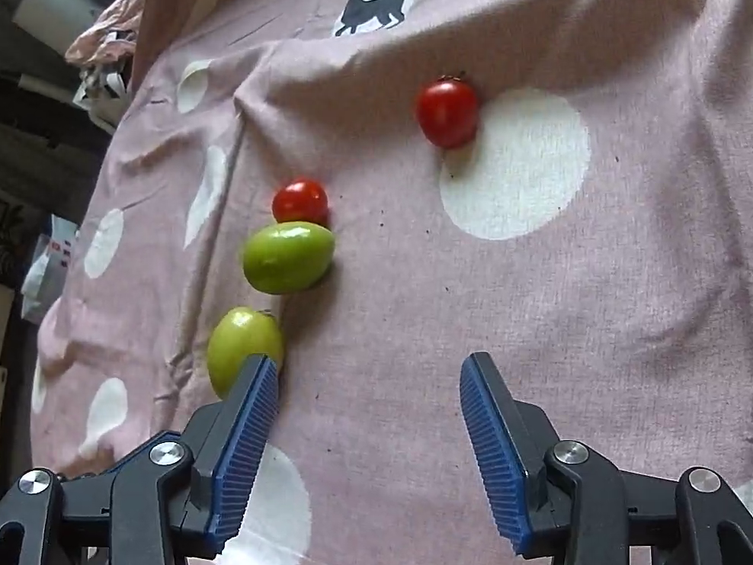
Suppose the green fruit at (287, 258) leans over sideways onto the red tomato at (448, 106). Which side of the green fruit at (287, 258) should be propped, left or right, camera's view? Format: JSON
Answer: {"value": "right"}
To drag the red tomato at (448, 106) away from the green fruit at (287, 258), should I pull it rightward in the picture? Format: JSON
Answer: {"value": "yes"}
